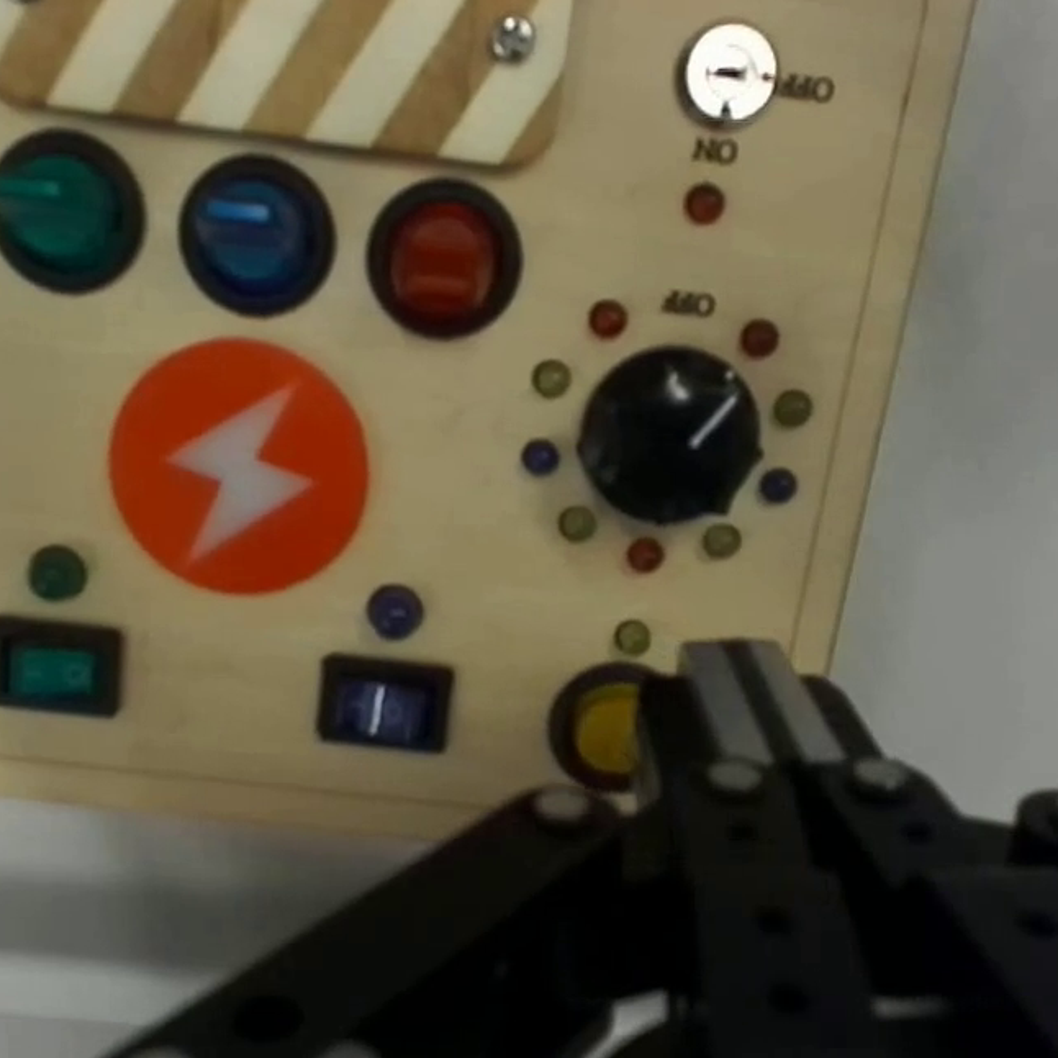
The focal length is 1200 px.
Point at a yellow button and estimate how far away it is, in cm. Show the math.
Pixel: (605, 718)
Edge pixels: (604, 773), (606, 685)
Apparent size = √((606 − 604)² + (773 − 685)²) = 88 px
Physical size ≈ 1.4 cm
Distance = focal length × physical size ÷ apparent size = 1200 × 1.4 ÷ 88 = 19.1 cm
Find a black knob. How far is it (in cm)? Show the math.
Pixel: (670, 431)
Edge pixels: (580, 435), (759, 435)
Apparent size = 759 − 580 = 179 px
Physical size ≈ 2.5 cm
Distance = focal length × physical size ÷ apparent size = 1200 × 2.5 ÷ 179 = 16.8 cm
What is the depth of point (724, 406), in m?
0.164
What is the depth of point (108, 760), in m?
0.196
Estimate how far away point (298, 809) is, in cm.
19.8
